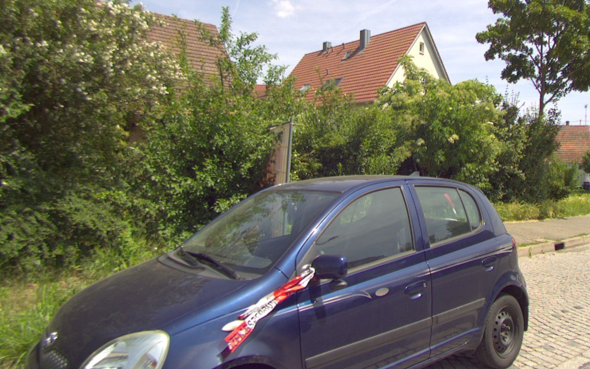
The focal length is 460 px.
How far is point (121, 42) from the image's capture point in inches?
190

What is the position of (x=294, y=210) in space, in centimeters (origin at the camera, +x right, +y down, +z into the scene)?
(0, 15, 290)

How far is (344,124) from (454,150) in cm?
284

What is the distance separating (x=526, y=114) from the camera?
14297 millimetres

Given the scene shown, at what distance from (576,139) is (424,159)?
59153 mm

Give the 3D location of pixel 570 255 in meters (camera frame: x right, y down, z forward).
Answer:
(5.29, 1.32, 8.37)

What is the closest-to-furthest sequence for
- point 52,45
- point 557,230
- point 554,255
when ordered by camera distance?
point 52,45
point 554,255
point 557,230

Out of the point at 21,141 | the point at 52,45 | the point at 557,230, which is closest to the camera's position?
the point at 52,45

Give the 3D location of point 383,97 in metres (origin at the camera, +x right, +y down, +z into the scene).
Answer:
(2.56, -2.40, 12.93)

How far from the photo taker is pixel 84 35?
4619 mm

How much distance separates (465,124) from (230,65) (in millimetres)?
6012

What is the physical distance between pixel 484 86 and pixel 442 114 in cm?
264

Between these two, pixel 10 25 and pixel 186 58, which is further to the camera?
pixel 186 58

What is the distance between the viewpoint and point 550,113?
13118 millimetres

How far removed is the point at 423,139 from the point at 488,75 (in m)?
5.73

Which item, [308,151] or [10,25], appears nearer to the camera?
[10,25]

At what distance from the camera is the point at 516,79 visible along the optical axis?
603 inches

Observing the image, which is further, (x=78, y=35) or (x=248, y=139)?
(x=248, y=139)

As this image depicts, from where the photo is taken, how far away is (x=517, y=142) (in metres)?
12.6

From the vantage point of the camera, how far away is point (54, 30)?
15.5 ft

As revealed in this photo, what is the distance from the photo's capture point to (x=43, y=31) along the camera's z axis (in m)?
4.98

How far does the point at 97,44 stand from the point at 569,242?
9712 millimetres

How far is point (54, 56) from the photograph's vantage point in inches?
176
